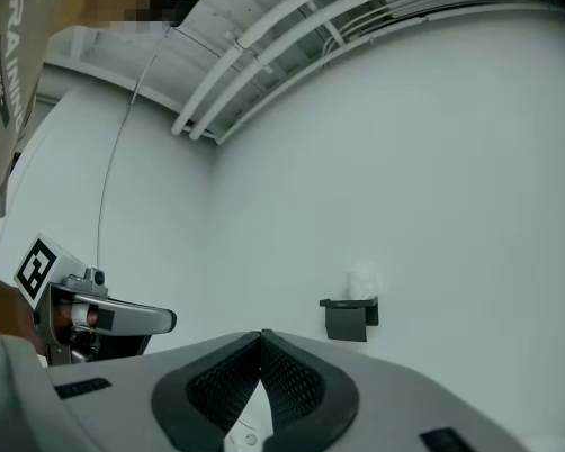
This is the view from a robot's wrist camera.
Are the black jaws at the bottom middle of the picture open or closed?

Closed at the tips

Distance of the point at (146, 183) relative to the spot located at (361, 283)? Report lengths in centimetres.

about 146.3 cm

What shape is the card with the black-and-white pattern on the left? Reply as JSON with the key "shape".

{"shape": "square"}

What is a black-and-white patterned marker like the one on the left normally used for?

It is normally used to let a camera track the position and orientation of whatever it is attached to.

